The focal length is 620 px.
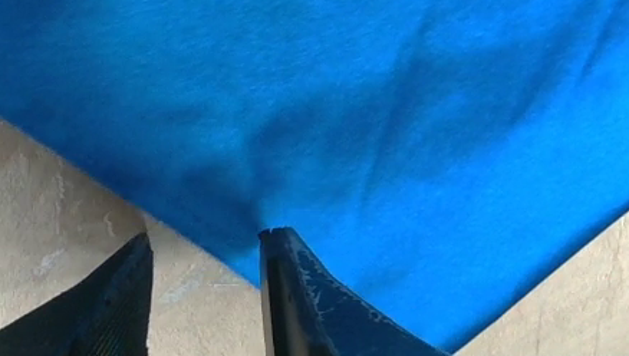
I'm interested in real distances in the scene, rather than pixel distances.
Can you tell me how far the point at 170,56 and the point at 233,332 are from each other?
9.2 cm

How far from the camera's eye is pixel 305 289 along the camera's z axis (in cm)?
10.8

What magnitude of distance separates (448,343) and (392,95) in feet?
0.370

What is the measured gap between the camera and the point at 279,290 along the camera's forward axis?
0.121 m

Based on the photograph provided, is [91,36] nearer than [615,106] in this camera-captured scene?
Yes

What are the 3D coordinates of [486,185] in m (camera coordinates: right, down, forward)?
(0.048, 0.002, 0.181)

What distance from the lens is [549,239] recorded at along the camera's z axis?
0.694ft

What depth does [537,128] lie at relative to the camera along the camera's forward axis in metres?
0.175

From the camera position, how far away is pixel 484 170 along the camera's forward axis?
0.577 ft

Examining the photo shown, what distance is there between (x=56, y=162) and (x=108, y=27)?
0.032 meters

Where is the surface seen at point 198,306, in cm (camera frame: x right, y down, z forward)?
(-3.2, 3.5, 16.9)

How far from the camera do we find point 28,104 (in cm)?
11.4

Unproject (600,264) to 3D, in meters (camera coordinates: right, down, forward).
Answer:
(0.104, 0.031, 0.241)

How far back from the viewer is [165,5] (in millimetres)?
113

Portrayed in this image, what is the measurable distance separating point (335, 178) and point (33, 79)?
0.248 ft

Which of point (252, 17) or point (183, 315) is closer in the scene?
point (252, 17)

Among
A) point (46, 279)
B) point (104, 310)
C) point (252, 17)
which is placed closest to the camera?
point (104, 310)

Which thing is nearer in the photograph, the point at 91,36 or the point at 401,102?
the point at 91,36

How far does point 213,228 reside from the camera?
152 mm

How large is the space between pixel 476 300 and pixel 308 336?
139 millimetres

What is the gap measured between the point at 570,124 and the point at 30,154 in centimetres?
14.2

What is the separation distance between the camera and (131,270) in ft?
0.370

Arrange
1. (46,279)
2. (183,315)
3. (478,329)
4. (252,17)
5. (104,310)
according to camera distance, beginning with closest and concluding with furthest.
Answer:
(104,310)
(252,17)
(46,279)
(183,315)
(478,329)
